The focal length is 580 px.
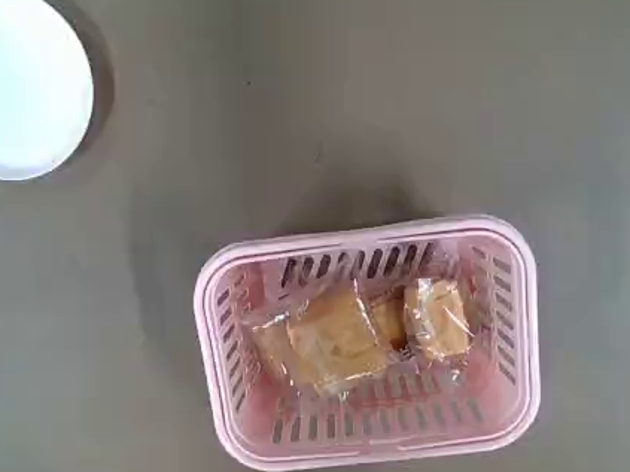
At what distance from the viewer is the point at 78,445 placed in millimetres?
653

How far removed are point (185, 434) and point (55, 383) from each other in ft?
0.517

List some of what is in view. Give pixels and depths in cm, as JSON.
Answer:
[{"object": "pink basket", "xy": [365, 343], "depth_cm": 49.1}]

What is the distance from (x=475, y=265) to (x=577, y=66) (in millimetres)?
216

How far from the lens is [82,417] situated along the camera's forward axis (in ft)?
2.124

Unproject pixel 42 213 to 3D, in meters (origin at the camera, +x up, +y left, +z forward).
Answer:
(0.023, 0.290, 0.615)

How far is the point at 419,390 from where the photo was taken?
0.529 m

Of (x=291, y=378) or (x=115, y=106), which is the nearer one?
(x=291, y=378)

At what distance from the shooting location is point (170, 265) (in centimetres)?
61.9

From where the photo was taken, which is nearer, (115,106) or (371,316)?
(371,316)

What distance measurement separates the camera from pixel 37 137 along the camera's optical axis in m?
0.599

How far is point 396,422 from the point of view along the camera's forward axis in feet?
1.589

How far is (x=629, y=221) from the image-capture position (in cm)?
58.5

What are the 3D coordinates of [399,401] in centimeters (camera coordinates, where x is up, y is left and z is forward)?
(-15.1, -7.7, 51.7)

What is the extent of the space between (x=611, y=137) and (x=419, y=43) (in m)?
0.212

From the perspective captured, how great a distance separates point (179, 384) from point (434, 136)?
1.261 feet

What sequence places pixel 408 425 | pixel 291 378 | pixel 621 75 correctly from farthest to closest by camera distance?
1. pixel 621 75
2. pixel 291 378
3. pixel 408 425

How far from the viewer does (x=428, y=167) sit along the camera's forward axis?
590mm
